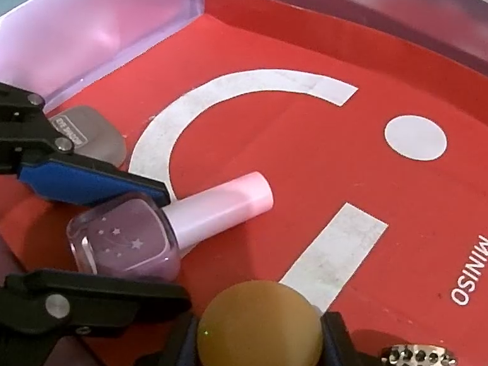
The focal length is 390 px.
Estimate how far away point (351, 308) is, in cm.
13.3
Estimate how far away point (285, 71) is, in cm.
21.2
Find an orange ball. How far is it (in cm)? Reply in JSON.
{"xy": [261, 332], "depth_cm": 11.1}
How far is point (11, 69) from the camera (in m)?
0.179
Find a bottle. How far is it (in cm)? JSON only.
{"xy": [130, 238], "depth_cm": 12.8}
